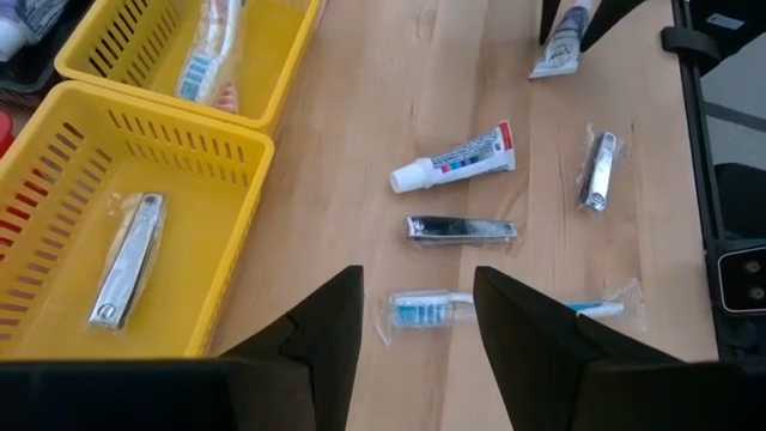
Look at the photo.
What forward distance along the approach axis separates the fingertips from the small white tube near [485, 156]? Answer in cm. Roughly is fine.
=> 18 cm in the pointing direction.
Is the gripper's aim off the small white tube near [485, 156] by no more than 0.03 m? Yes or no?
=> No
